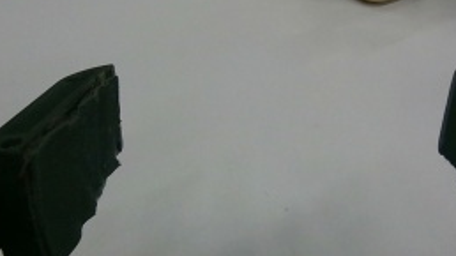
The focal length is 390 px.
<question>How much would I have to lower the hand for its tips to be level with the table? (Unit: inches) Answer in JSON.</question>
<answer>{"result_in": 4.1}</answer>
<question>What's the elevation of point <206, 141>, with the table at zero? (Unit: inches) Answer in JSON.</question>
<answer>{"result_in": 0.0}</answer>
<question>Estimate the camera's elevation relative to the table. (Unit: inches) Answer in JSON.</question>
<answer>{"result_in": 7.2}</answer>
